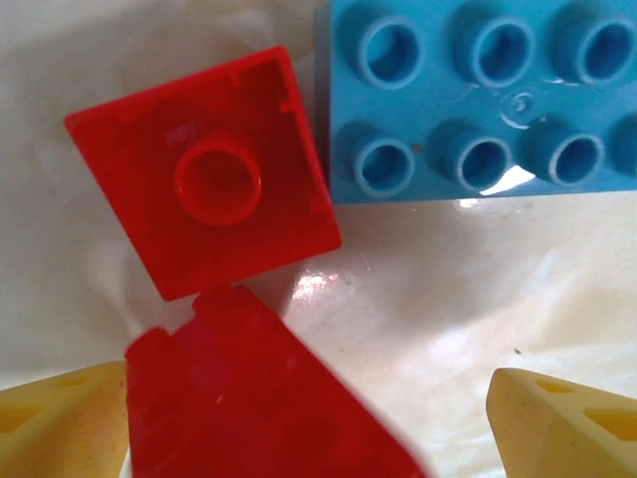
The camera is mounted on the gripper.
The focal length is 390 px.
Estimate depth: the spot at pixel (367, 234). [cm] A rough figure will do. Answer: about 9 cm
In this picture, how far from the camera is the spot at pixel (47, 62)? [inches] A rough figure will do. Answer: about 3 in
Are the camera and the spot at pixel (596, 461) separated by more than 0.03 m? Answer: yes
